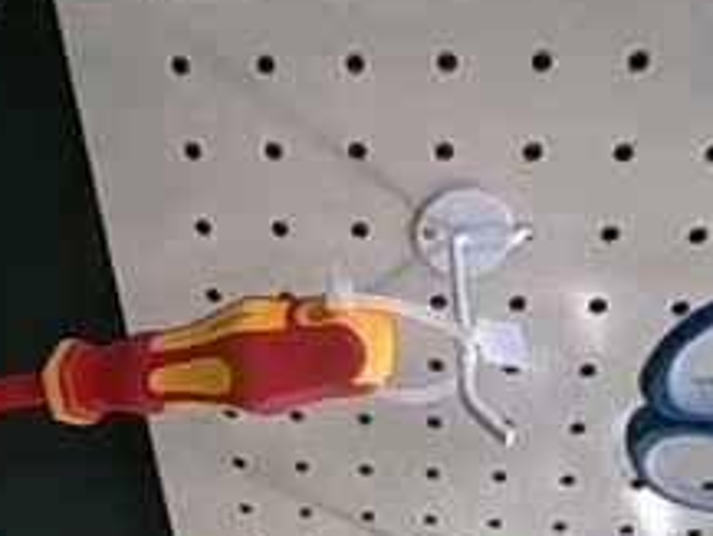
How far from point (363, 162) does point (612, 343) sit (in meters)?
0.116

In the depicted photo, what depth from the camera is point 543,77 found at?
0.226 metres

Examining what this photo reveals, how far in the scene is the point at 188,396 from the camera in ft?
0.625

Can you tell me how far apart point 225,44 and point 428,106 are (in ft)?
0.224

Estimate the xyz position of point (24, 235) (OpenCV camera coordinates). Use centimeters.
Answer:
(-13.5, -1.3, 28.7)

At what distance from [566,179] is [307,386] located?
0.387ft

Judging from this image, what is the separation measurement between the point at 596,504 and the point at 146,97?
0.247m

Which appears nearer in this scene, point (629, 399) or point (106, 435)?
point (629, 399)

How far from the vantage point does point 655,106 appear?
22.7 centimetres

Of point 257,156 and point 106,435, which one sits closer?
point 257,156

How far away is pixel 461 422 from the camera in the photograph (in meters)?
0.293

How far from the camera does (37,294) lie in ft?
0.986

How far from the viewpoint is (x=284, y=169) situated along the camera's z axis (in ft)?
0.815

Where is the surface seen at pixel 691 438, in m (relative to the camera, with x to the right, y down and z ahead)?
(0.083, 0.043, 0.177)

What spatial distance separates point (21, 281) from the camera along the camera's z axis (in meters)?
0.297

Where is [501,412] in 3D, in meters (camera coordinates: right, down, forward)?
(0.058, 0.059, 0.289)

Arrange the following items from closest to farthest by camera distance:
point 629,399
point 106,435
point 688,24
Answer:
point 688,24 → point 629,399 → point 106,435

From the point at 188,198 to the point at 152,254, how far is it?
2.9 centimetres

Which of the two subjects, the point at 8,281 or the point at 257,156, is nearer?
the point at 257,156

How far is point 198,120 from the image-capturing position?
24.3 centimetres

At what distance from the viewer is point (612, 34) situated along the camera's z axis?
0.218 m

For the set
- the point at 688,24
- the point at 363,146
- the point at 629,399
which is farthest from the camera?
the point at 629,399

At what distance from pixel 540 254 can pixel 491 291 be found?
0.073 ft
